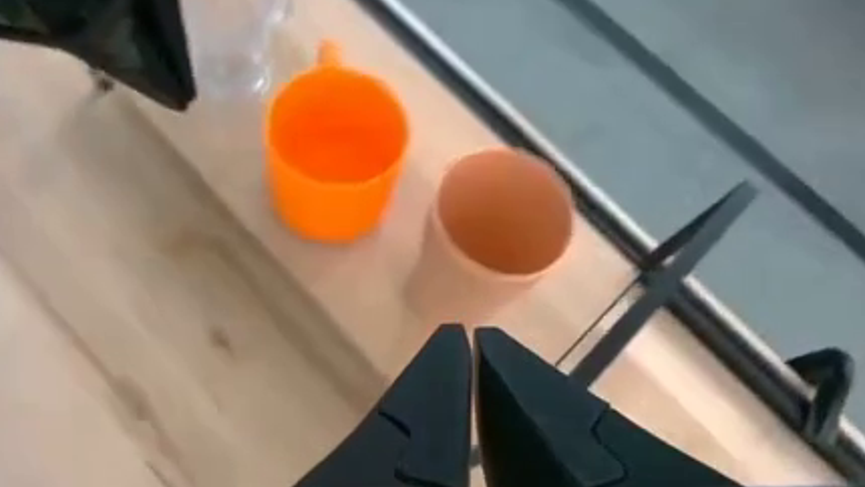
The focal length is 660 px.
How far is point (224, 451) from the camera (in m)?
0.429
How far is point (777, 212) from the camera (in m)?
1.661
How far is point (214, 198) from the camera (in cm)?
50.1
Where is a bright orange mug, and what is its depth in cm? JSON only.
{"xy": [338, 121], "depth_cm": 43.5}
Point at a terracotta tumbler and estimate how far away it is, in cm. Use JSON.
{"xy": [499, 220], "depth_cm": 38.6}
